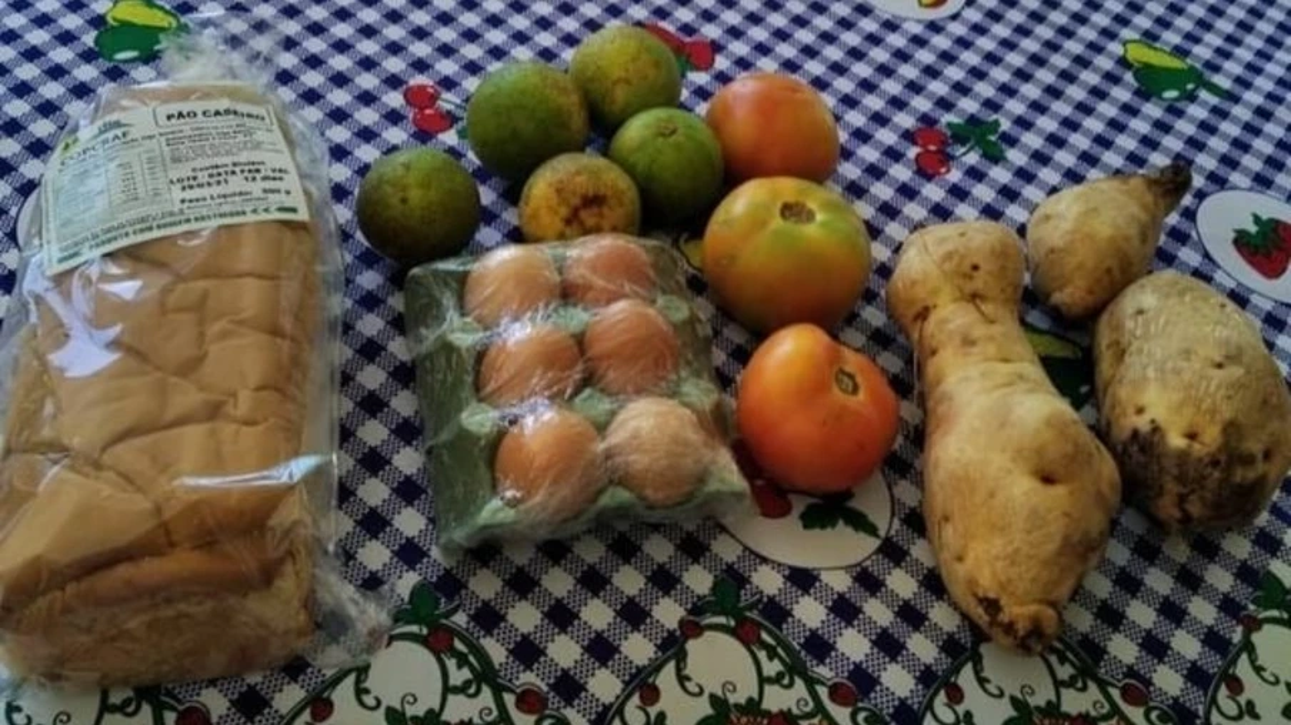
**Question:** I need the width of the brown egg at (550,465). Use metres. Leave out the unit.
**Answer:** 0.048

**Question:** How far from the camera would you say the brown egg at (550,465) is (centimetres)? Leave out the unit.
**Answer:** 86.7

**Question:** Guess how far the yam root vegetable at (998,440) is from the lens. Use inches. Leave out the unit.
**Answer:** 35.0

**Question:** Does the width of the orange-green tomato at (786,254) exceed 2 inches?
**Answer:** Yes.

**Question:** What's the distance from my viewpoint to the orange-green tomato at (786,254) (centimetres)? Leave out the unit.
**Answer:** 94.6

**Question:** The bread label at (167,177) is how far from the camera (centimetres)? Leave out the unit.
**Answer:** 89.0

